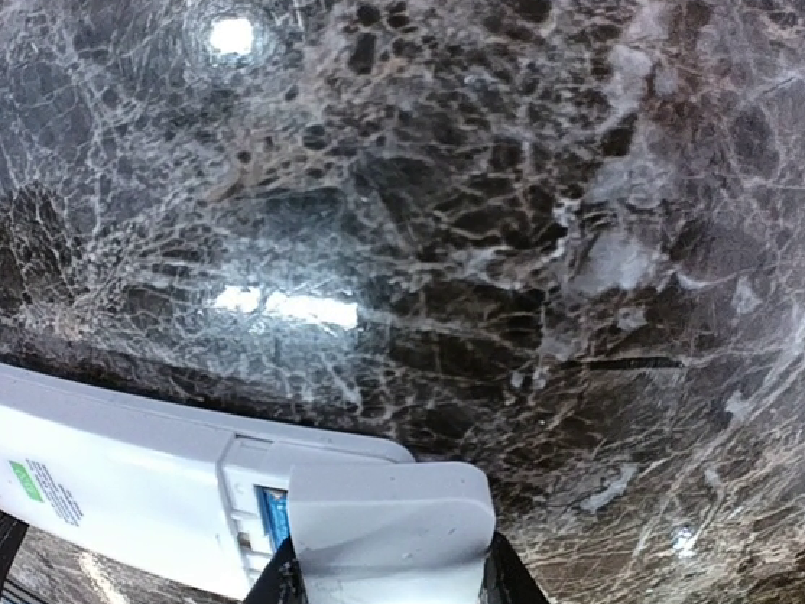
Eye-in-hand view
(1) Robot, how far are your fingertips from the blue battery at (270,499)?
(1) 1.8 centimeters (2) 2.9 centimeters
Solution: 2
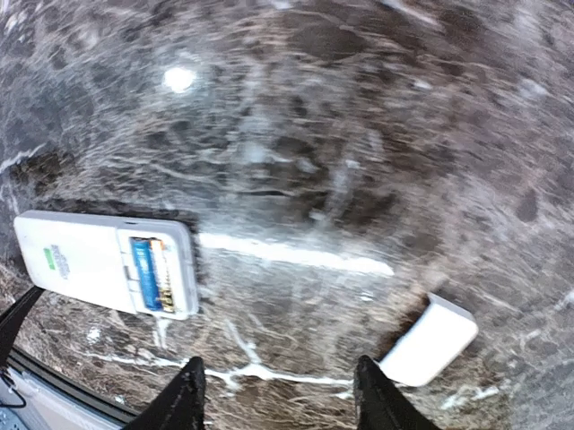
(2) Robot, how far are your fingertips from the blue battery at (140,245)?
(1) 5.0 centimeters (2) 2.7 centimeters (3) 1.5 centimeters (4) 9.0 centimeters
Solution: 4
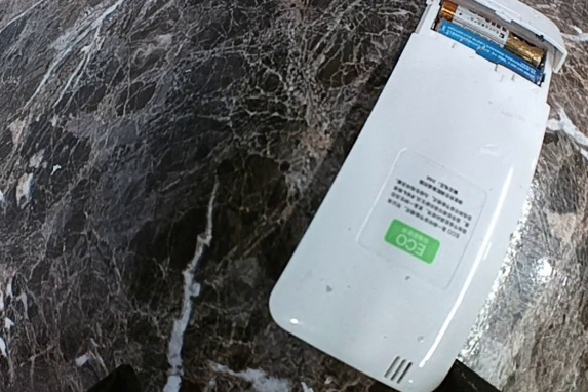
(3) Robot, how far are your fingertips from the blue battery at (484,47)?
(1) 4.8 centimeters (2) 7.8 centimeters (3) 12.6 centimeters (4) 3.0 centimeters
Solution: 3
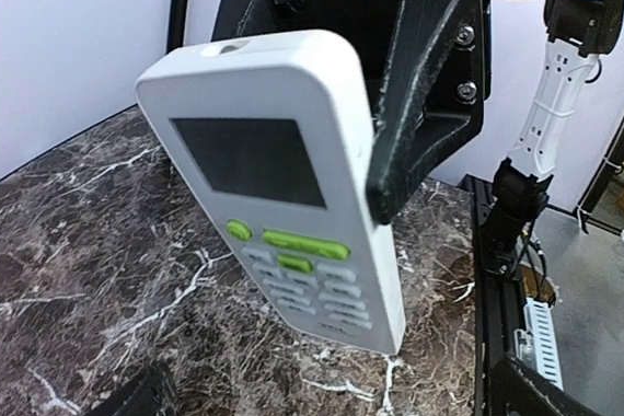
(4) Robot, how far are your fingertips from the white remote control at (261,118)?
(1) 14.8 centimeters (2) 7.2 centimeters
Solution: 2
